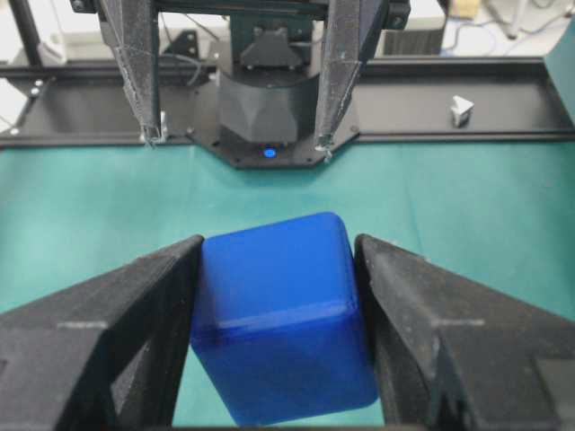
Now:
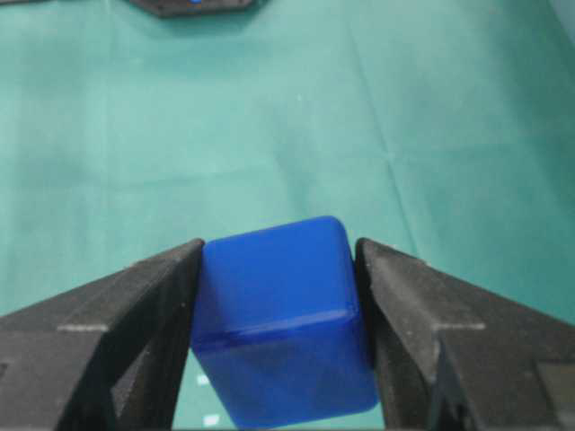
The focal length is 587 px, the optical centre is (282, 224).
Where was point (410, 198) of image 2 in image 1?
hidden
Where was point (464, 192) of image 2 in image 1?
hidden
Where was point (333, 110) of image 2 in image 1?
hidden
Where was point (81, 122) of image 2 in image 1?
hidden
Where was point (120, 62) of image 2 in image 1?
[195, 204]
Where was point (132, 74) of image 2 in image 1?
[204, 215]
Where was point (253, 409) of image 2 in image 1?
moved
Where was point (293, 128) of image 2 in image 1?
hidden
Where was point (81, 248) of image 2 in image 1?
hidden
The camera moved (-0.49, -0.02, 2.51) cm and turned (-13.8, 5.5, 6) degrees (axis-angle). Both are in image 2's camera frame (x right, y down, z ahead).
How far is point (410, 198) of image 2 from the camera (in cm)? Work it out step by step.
In image 1: hidden, so can't triangulate
Depth by eye ≈ 45.8 cm
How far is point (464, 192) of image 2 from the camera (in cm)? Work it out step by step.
In image 1: hidden, so can't triangulate
Depth by eye ≈ 46.1 cm
